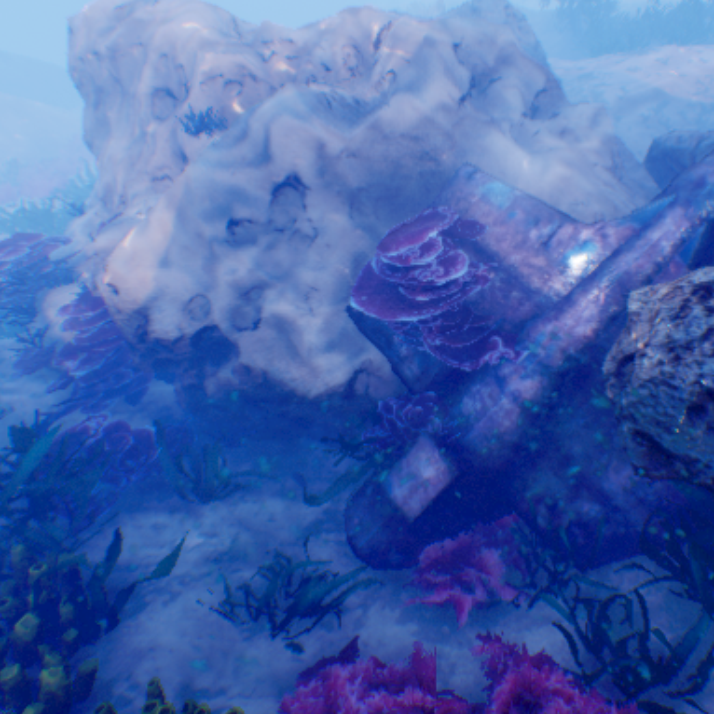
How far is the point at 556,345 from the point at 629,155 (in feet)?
18.0

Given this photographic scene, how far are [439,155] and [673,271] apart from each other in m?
3.77

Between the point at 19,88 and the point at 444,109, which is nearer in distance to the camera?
the point at 444,109

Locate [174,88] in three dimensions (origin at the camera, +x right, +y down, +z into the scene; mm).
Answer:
(-3375, -5117, 11415)

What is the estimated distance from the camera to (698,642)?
4.94 metres

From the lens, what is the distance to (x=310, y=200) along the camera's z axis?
848cm

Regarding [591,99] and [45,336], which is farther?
[591,99]

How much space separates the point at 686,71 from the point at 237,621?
1642 centimetres

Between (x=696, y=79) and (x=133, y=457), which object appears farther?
(x=696, y=79)

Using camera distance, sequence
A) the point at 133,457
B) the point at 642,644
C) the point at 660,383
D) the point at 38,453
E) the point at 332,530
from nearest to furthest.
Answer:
the point at 660,383
the point at 642,644
the point at 38,453
the point at 332,530
the point at 133,457

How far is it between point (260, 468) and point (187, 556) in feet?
6.49

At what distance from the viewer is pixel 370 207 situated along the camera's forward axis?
8645 mm

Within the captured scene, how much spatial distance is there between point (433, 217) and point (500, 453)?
279 centimetres

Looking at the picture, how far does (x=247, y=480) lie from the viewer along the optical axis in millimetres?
8925

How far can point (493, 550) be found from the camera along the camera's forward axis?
6304 mm

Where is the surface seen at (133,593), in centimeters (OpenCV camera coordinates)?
(-222, 238, 682)

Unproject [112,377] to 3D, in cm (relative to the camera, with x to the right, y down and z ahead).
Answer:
(-369, 25, 1000)

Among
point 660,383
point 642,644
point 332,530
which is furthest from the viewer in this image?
point 332,530

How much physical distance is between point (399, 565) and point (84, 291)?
6546 mm

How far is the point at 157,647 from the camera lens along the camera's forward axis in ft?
20.0

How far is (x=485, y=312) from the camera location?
686cm

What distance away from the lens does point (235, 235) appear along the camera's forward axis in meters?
8.77

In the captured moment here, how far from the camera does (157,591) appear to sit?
22.4 feet
